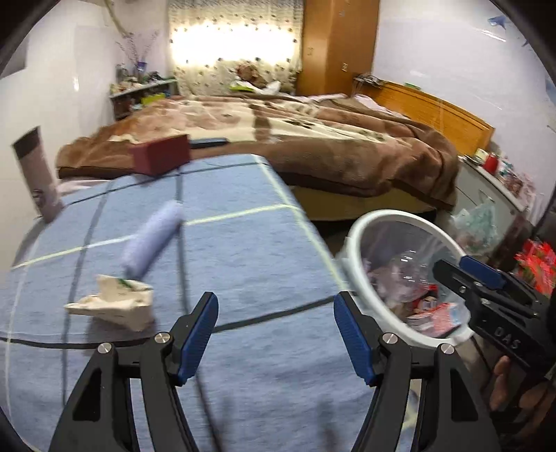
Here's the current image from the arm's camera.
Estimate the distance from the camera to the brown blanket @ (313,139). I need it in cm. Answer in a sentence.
The camera's distance to the brown blanket @ (313,139) comes out to 63.8 centimetres.
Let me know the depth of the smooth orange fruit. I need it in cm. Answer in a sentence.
The camera can't see the smooth orange fruit from here.
